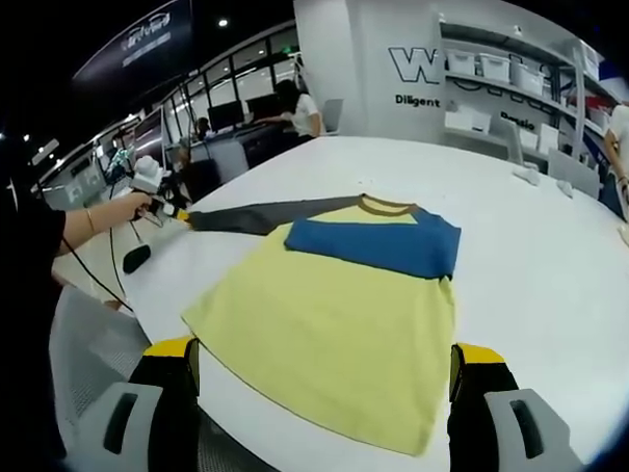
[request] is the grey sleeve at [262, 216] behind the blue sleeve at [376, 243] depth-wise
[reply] Yes
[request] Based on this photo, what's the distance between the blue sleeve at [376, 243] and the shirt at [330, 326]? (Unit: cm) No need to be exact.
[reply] About 17 centimetres
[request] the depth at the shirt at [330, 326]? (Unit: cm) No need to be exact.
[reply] About 25 centimetres
